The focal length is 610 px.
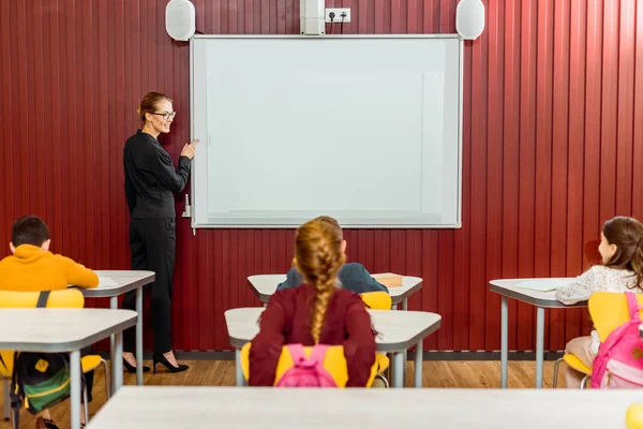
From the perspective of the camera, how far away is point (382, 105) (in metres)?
4.25

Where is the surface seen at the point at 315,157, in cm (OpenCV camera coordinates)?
(-4, -40, 427)

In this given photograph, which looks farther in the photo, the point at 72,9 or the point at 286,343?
the point at 72,9

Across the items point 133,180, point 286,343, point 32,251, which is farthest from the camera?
point 133,180

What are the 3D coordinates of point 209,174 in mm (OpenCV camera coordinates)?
(-782, -281, 4270)

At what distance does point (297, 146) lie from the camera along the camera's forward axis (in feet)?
14.0

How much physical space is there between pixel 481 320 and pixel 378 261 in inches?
33.5

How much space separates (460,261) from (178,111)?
7.34 ft

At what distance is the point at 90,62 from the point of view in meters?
4.24

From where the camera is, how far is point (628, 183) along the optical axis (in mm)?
4301

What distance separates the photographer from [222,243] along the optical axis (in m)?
4.31

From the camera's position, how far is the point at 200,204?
4277 millimetres

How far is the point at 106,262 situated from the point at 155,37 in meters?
1.61

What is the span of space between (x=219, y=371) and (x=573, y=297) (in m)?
2.34

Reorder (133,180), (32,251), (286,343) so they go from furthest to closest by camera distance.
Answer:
(133,180)
(32,251)
(286,343)

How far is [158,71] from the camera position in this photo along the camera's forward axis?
4227 millimetres

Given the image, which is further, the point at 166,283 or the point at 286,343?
the point at 166,283

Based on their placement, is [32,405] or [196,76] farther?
[196,76]

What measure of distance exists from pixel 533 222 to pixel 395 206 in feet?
3.19

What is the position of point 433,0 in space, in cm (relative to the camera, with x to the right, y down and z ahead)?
(77, -147, 420)

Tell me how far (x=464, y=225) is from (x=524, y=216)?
427 millimetres

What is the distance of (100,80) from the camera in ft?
13.9

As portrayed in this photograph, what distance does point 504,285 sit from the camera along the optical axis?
3.25 m
